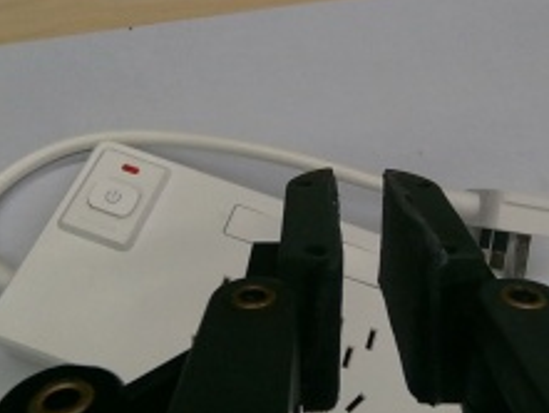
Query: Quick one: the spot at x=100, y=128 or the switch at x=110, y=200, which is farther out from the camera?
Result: the spot at x=100, y=128
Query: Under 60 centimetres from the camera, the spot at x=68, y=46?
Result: yes
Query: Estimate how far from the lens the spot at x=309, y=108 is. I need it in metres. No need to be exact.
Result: 0.27 metres
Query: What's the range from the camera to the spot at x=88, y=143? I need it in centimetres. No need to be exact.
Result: 24 centimetres
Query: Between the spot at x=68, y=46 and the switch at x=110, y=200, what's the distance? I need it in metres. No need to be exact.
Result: 0.11 metres
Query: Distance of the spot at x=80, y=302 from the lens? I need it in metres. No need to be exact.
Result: 0.19 metres
